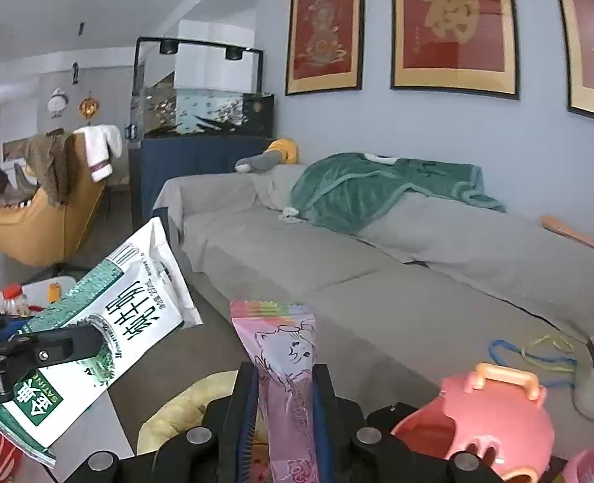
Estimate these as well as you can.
Q: So how far away from us is the milk carton at pixel (116, 321) in this picture?
[A] 0.16 m [B] 0.11 m [C] 0.23 m
A: A
Q: So how far away from us is the long pink snack wrapper at pixel (293, 406) in this picture?
[A] 0.07 m [B] 0.12 m [C] 0.05 m
A: B
Q: So how far away from us is pixel (217, 379) in this picture?
[A] 0.73 m [B] 0.43 m
A: B
Q: So how far away from us is pixel (275, 162) in this picture?
[A] 2.09 m [B] 4.25 m
A: A
